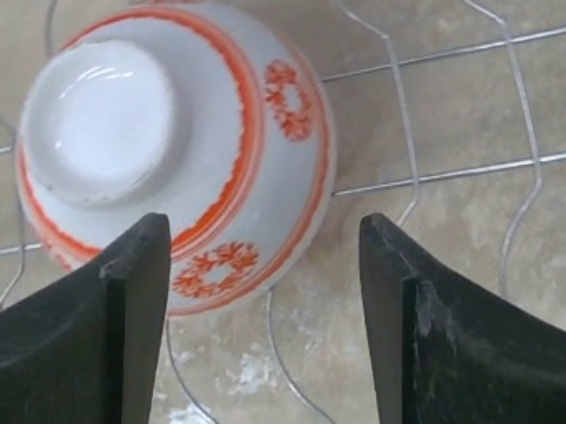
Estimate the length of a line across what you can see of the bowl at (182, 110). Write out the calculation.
Physical span: about 9.7 cm
Opposite edges: (32, 84), (322, 215)
Span in the image = sqrt((322 - 32)^2 + (215 - 84)^2) = 318 px
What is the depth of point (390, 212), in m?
0.262
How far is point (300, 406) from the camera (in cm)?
25.8
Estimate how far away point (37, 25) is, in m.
0.325
